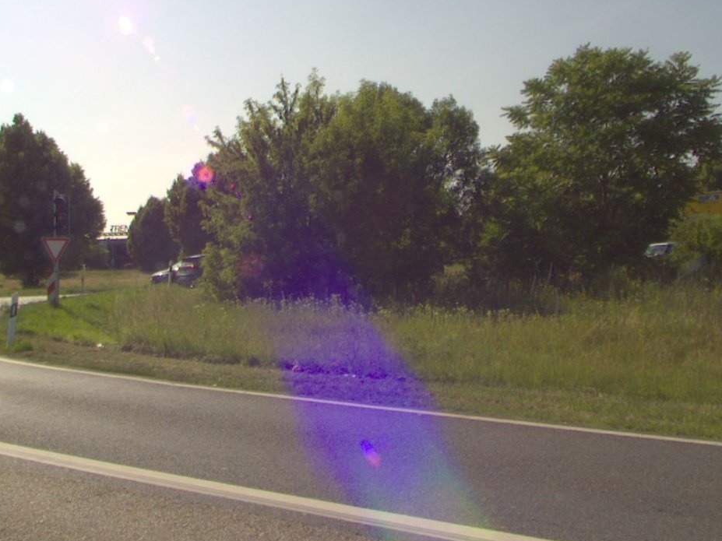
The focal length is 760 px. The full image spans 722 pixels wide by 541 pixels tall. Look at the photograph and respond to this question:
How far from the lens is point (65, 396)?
8696 mm

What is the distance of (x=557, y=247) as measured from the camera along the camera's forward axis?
94.4 ft

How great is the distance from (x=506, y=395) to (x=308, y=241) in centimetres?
1449

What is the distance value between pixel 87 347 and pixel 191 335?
2168 millimetres

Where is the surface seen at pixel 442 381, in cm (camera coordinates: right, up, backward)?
(109, -143, -1057)

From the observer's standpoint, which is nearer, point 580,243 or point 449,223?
point 449,223

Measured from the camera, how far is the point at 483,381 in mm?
10376

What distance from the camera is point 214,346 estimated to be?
42.2ft

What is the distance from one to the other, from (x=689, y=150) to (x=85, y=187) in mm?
34526

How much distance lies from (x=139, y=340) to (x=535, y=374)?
7.06 metres

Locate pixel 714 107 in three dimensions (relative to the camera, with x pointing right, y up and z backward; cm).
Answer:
(1394, 628, -3216)

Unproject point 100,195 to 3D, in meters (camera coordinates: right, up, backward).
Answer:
(-16.59, 4.58, -47.05)

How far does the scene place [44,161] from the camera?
149 ft

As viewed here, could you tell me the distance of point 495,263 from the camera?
32249 mm

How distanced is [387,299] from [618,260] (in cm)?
1315

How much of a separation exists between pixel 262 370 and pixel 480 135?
22631 mm

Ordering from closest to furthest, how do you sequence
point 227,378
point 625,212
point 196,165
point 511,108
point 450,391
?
point 450,391, point 227,378, point 625,212, point 511,108, point 196,165

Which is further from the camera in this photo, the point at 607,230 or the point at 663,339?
the point at 607,230

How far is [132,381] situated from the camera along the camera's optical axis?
32.3 ft

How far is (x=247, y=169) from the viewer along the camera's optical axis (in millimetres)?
23520

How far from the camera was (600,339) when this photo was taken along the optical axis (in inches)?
509

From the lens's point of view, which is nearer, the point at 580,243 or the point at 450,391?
the point at 450,391

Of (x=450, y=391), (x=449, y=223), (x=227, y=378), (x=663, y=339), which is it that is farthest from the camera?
(x=449, y=223)
